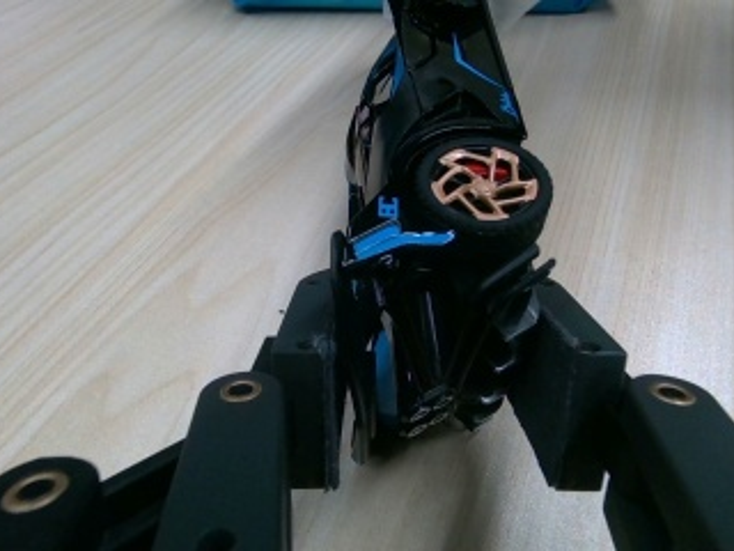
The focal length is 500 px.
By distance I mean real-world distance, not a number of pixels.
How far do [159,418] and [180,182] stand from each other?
0.093 meters

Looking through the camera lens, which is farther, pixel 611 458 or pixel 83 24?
pixel 83 24

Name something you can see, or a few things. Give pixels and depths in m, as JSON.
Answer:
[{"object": "toy car", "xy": [446, 173], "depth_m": 0.070}]

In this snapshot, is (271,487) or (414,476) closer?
(271,487)

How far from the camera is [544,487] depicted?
0.361ft

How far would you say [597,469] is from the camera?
7.4cm

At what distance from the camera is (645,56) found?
22.0 centimetres

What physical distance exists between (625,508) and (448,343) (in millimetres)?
33

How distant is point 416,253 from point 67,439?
10.7cm

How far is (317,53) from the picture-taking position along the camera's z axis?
240 millimetres

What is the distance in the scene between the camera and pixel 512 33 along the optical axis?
24.1 cm

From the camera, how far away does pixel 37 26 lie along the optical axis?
0.281 metres

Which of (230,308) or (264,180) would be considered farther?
(264,180)

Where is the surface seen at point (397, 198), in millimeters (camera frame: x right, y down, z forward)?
(5, -12, 78)

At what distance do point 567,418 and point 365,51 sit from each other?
0.695ft

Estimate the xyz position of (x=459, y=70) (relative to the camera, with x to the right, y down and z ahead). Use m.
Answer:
(0.016, -0.036, 0.087)

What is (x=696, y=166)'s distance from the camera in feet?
0.567

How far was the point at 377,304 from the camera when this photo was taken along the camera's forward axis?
0.274 feet
